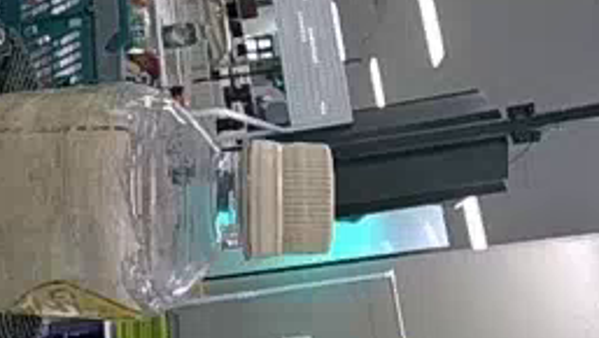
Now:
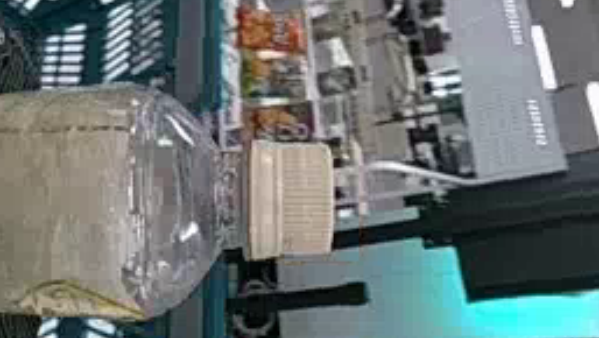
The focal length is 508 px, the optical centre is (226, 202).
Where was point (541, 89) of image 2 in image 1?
[338, 59]
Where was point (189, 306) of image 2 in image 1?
hidden
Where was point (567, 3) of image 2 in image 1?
out of view
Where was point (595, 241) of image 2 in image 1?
[369, 176]
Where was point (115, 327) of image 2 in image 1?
hidden
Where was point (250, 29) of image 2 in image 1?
out of view
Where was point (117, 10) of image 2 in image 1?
out of view
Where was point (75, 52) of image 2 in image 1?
out of view
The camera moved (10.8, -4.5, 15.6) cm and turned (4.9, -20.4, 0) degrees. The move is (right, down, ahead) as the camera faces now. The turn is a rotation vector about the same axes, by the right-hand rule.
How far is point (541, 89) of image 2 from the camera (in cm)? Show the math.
Same point in image 1: (338, 59)
Lens distortion: small
Without the rotation = (338, 59) rotated by (-4.9, 20.4, 0) degrees = (549, 87)
Shift in x = 549 - 541 = 8 px, too small to triangulate
Depth: about 127.1 cm
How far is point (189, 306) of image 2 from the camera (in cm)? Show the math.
Same point in image 1: hidden, so can't triangulate
Depth: about 38.2 cm
